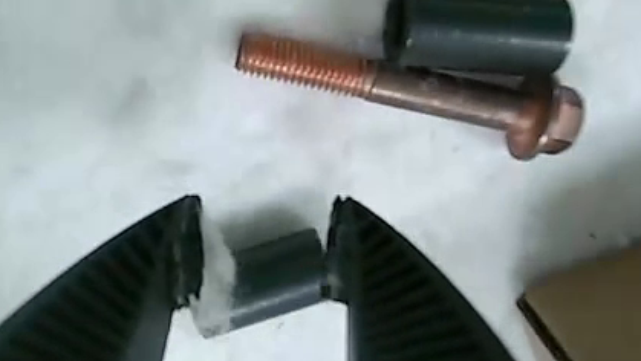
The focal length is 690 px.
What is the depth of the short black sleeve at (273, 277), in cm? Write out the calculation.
Actual size ≈ 1.7 cm
Edges: (262, 241), (285, 313)
Apparent size = √((285 - 262)² + (313 - 241)²) = 76 px
Distance = focal length · actual size / apparent size = 690 · 1.7 / 76 = 15.4 cm
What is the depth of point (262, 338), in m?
0.17
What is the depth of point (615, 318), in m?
0.16
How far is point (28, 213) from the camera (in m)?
0.16
